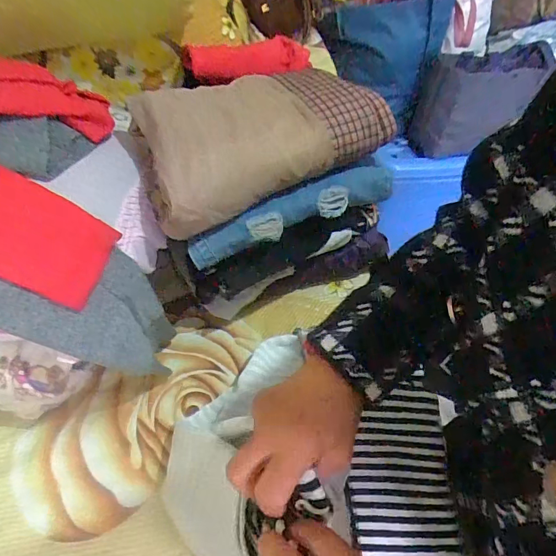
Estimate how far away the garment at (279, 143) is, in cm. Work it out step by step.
Opposite edges: (151, 206), (385, 100)
Actual size ≈ 29.3 cm
Apparent size = √((385 - 151)² + (206 - 100)²) = 257 px
Focal length ≈ 430 px
Distance from the camera = focal length × actual size / apparent size = 430 × 29.3 / 257 = 49.0 cm
